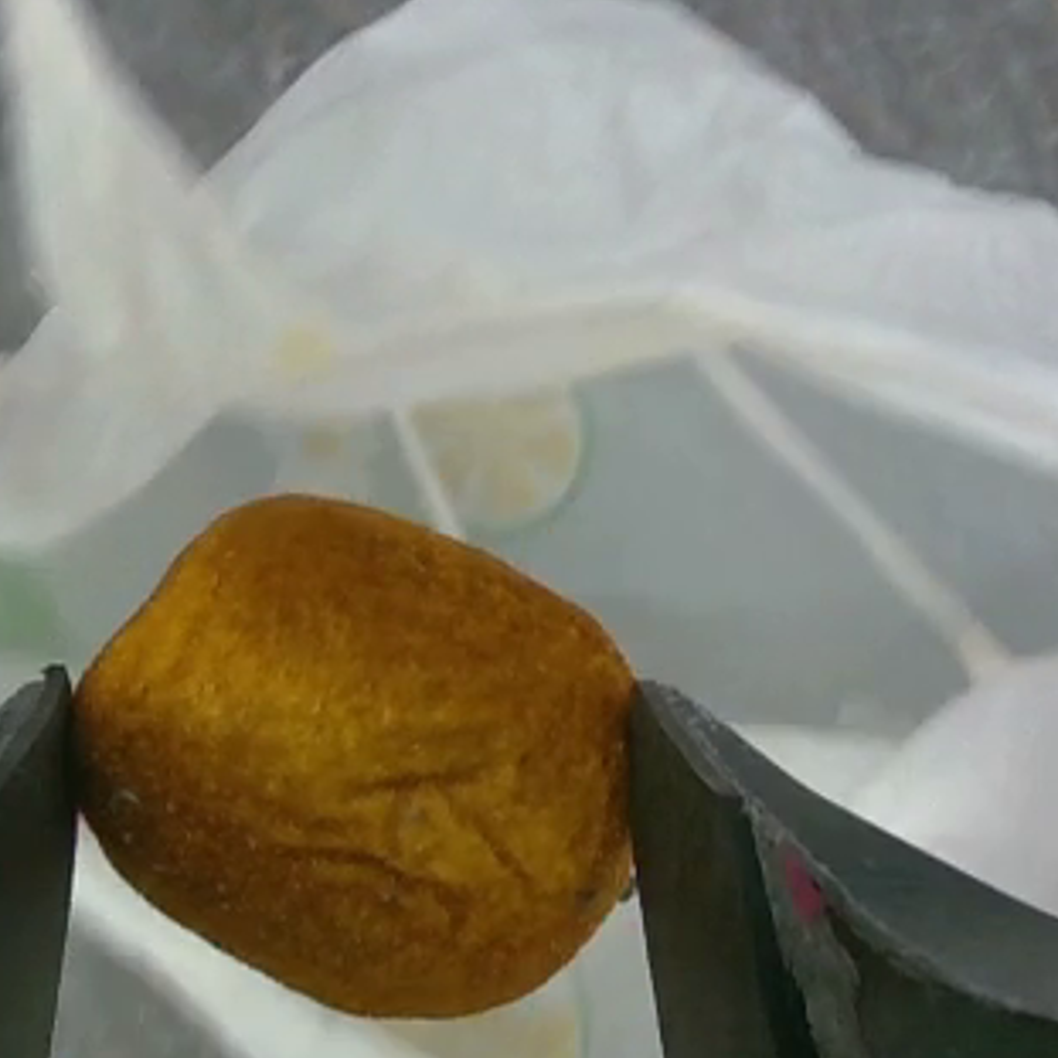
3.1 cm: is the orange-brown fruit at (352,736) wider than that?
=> yes
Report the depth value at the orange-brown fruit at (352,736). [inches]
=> around 5.3 in
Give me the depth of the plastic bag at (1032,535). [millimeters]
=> around 427 mm
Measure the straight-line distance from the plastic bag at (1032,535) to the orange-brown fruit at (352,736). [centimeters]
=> around 36.1 cm
